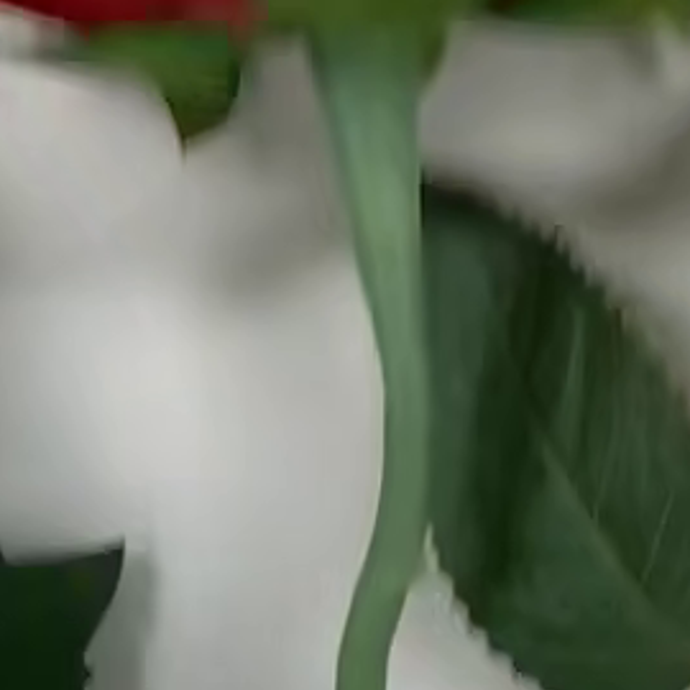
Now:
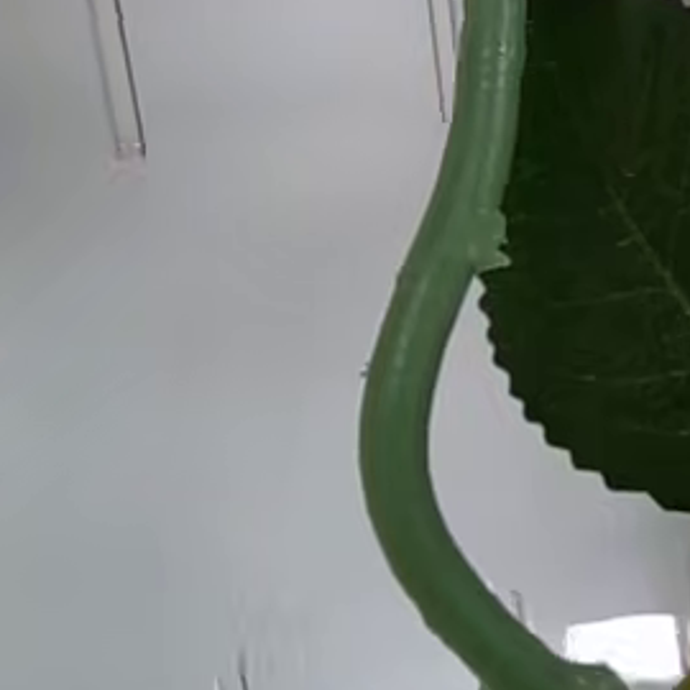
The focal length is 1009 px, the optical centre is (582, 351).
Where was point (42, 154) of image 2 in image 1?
out of view
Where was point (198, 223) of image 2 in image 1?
out of view
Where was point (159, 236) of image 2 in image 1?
out of view
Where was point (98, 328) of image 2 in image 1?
out of view
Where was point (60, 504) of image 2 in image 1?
out of view
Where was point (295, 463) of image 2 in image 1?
out of view
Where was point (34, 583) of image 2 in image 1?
out of view
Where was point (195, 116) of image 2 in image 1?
out of view
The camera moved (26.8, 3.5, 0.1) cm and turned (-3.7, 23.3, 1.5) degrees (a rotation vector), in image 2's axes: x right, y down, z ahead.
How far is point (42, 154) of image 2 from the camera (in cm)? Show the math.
Same point in image 1: out of view, so can't triangulate
Depth by eye ≈ 17.3 cm
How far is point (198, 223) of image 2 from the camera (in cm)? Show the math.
Same point in image 1: out of view, so can't triangulate
Depth by eye ≈ 18.4 cm
